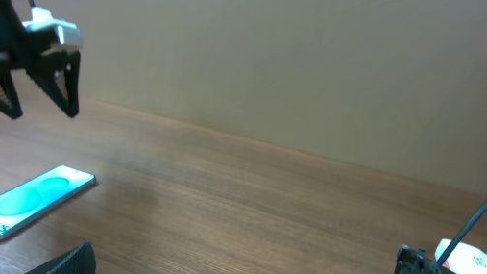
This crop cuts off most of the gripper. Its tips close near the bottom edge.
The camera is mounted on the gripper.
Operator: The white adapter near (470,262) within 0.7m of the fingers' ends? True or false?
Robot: true
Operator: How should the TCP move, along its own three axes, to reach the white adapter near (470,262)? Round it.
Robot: 0.22m to the right, then 0.16m down, then 0.16m forward
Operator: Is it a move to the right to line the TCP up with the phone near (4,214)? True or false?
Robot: false
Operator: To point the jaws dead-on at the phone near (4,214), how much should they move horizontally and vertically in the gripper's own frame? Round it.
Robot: 0.28m to the left, then 0.15m down
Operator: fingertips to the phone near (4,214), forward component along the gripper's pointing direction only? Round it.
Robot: 0.22m
